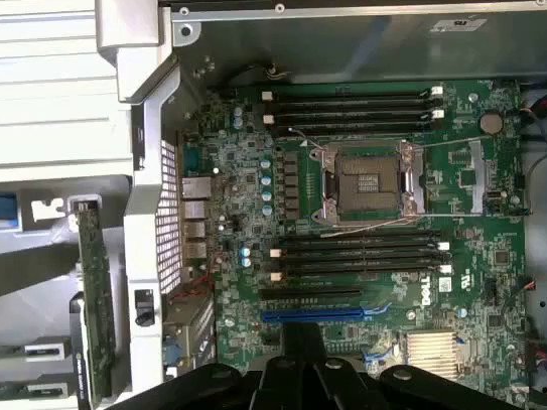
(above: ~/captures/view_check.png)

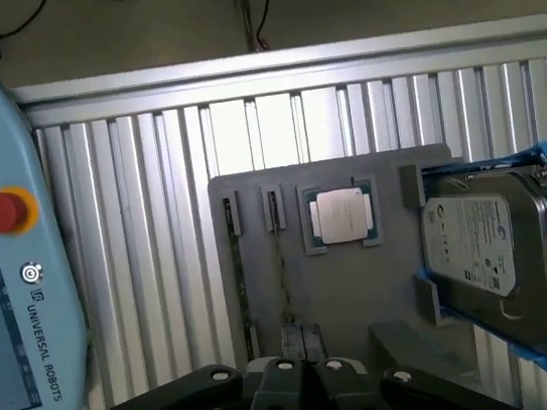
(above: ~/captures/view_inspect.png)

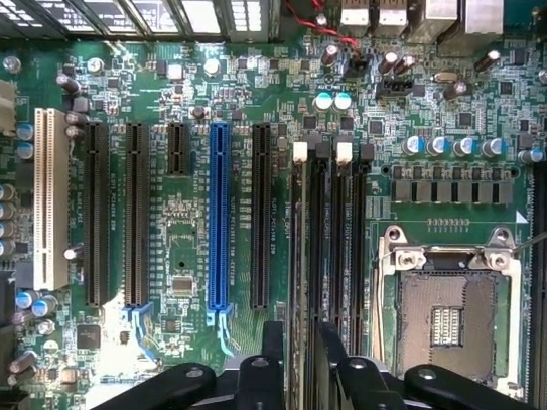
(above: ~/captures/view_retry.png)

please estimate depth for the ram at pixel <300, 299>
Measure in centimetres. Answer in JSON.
{"result_cm": 20.0}
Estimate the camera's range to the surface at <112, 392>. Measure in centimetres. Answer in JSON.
{"result_cm": 19.9}
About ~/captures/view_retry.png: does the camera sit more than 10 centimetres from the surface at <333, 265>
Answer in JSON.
{"result": true}
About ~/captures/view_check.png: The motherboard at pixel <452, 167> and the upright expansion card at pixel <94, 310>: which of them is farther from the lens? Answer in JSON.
{"result": "motherboard"}
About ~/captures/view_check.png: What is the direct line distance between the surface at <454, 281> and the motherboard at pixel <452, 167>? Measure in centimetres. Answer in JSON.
{"result_cm": 10.3}
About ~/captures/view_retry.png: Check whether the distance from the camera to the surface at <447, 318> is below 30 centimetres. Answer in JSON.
{"result": true}
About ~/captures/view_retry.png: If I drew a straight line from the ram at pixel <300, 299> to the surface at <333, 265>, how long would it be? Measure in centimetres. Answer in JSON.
{"result_cm": 2.4}
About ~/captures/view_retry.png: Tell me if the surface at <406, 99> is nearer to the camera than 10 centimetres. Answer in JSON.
{"result": false}
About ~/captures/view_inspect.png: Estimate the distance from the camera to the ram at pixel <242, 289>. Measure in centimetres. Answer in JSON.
{"result_cm": 33.1}
